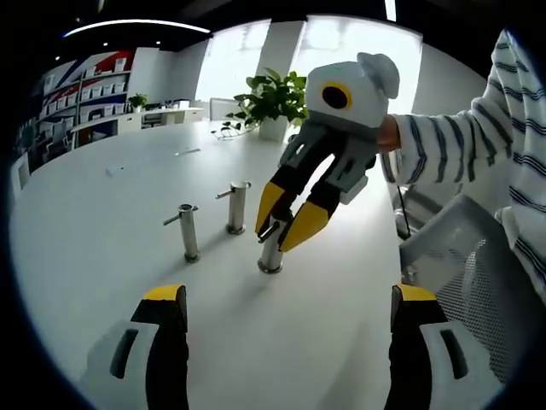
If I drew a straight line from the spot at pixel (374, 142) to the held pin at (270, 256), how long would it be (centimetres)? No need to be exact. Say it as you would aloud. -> fifteen centimetres
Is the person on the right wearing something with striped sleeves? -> Yes, the sleeve is white with dark stripes.
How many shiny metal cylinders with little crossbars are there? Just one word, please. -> Three
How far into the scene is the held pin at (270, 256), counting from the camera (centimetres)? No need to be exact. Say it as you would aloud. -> eighteen centimetres
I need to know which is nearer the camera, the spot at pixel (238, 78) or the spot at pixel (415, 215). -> the spot at pixel (415, 215)
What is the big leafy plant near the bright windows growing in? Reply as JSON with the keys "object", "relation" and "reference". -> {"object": "leafy plant", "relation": "in", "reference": "white pot"}
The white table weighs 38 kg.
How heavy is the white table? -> The white table weighs 38 kg.
